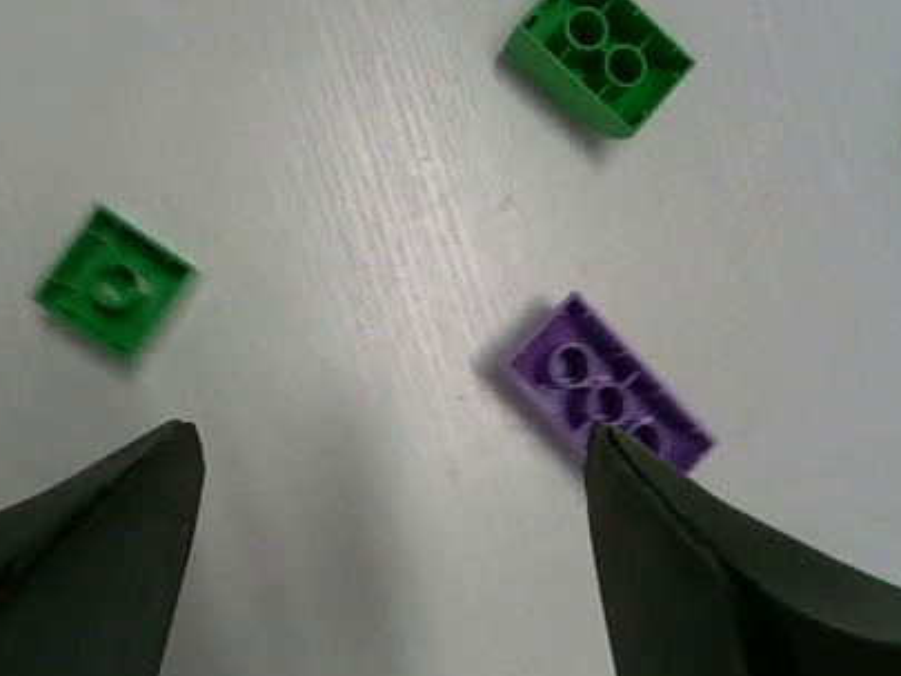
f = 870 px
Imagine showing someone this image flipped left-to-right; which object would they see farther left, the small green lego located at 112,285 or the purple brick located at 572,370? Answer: the purple brick
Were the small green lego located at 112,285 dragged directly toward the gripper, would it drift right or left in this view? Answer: right
